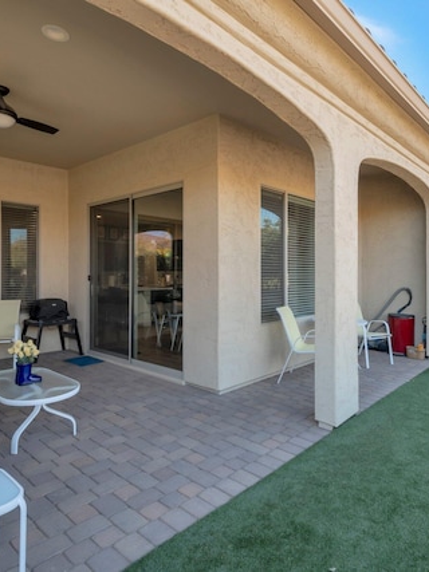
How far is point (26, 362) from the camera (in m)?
3.181
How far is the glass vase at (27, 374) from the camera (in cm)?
319.3
